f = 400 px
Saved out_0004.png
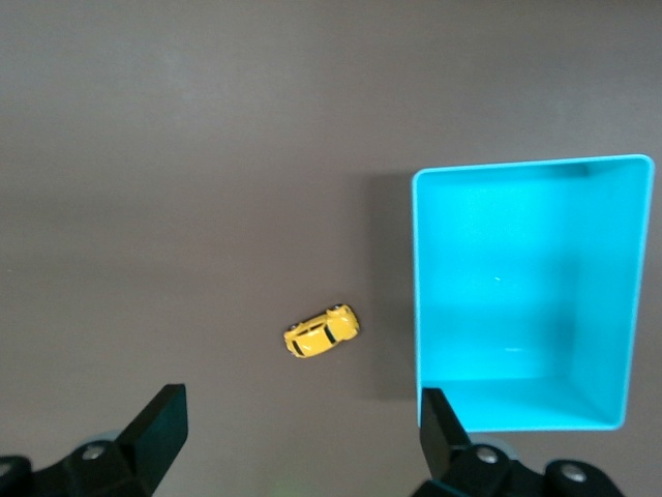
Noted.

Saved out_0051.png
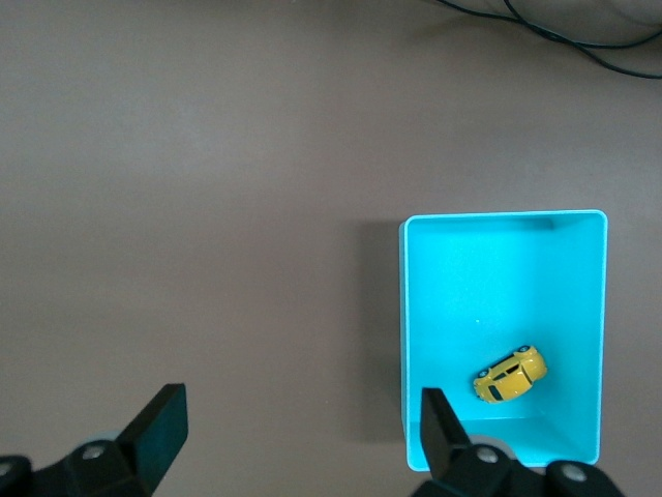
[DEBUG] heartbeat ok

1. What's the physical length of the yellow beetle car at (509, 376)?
0.103 meters, roughly.
